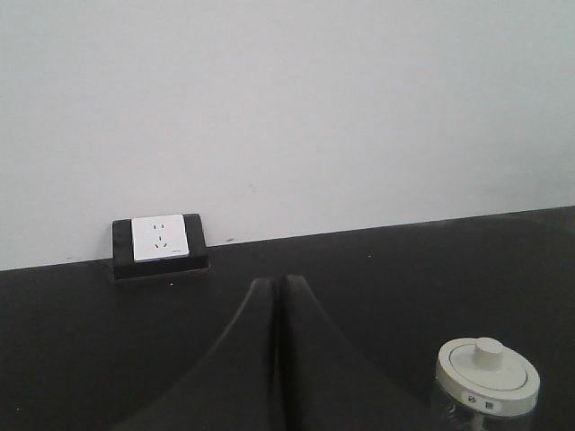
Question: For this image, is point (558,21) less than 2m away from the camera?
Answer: Yes.

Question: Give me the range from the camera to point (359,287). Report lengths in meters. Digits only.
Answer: 0.684

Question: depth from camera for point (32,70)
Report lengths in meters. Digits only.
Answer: 0.663

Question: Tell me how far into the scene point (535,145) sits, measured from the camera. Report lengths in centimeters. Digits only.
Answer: 102.2

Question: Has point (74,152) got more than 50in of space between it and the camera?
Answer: No.

